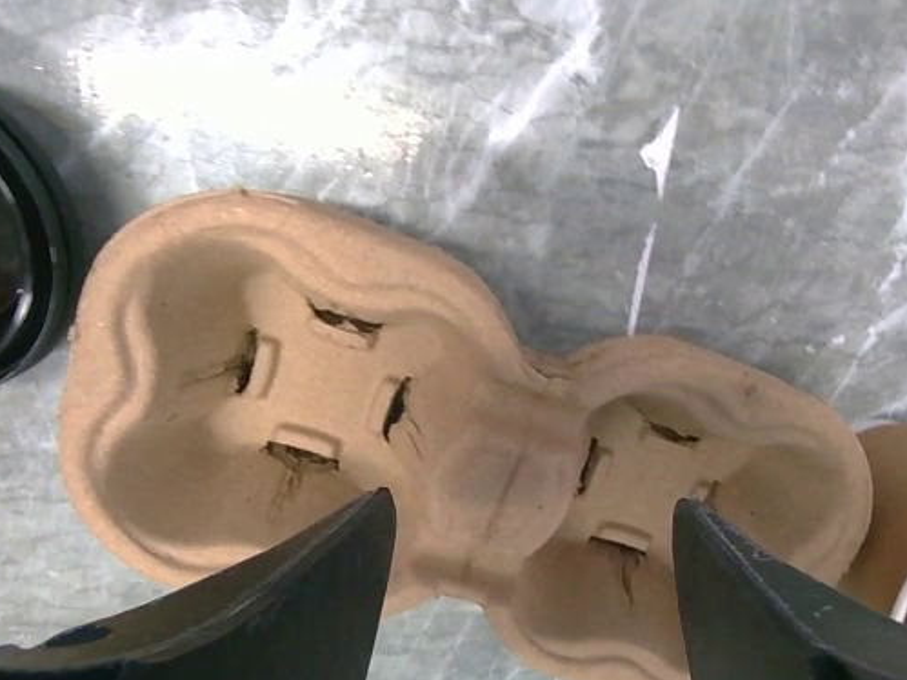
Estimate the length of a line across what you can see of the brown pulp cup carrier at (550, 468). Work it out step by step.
Actual span ≈ 21.3 cm
Edges: (72, 350), (857, 544)
Span in the image = sqrt((857 - 72)^2 + (544 - 350)^2) = 809 px
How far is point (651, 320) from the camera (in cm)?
25.2
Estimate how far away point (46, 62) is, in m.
0.203
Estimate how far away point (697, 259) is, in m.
0.246
